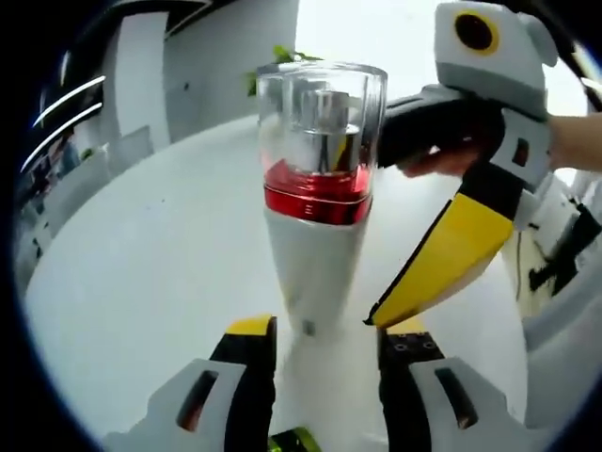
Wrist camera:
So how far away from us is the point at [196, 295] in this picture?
16.5 centimeters

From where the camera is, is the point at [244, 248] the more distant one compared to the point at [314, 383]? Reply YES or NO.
YES

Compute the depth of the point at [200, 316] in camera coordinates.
14.8 centimeters

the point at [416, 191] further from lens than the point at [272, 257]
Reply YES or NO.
YES

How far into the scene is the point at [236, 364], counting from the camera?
6.0 centimeters

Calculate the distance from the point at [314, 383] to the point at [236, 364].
8.7 centimeters

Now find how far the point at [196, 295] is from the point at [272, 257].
9.3 centimeters

